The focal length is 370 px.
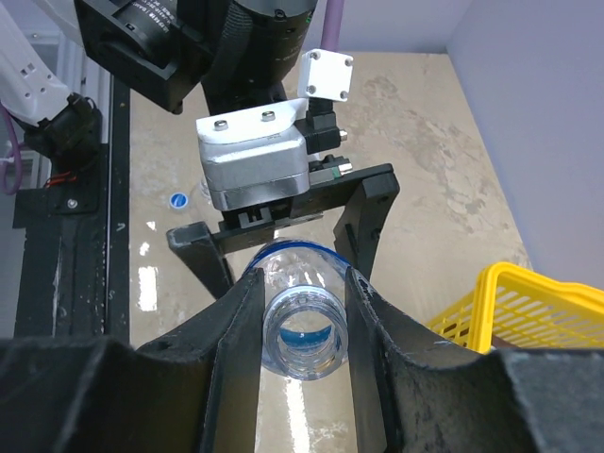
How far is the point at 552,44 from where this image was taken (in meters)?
0.62

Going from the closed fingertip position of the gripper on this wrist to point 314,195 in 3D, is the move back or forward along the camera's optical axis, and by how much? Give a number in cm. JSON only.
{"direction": "forward", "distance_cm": 6.3}

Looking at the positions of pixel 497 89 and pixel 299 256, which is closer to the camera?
pixel 299 256

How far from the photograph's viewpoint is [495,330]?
0.52m

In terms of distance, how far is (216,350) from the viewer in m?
0.07

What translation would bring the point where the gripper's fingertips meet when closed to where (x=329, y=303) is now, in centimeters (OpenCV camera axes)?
(0.9, 0.9, -1.0)

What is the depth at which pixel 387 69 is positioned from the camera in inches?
32.32

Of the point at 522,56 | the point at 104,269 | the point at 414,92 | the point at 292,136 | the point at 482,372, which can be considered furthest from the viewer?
the point at 414,92

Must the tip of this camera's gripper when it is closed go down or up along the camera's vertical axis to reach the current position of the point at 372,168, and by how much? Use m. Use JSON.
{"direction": "up", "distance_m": 0.054}

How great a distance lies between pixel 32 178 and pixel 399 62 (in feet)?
2.48

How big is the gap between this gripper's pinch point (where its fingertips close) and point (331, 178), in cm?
7.5

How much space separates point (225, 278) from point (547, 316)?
41.7 centimetres

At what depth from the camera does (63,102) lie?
0.49 metres

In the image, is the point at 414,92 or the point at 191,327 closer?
the point at 191,327

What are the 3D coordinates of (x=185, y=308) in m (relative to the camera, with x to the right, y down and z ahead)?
(-0.186, 0.114, 0.556)

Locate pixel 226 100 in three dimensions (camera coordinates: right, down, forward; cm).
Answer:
(-5.1, -8.1, 22.8)

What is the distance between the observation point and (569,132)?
0.61 meters

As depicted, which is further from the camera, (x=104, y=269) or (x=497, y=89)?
(x=497, y=89)

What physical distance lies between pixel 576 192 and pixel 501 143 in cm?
18.8

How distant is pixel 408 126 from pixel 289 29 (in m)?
0.63

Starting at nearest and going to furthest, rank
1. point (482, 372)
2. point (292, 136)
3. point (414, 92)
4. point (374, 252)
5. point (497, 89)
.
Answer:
point (482, 372), point (292, 136), point (374, 252), point (497, 89), point (414, 92)

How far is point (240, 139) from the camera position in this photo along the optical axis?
0.491 feet

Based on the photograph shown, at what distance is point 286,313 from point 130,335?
478mm

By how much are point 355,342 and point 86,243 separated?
573 millimetres

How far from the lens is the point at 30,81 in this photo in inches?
17.21

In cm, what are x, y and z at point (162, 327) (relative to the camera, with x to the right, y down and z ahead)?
(-21.4, 14.0, 54.0)

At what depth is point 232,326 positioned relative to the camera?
3.51 inches
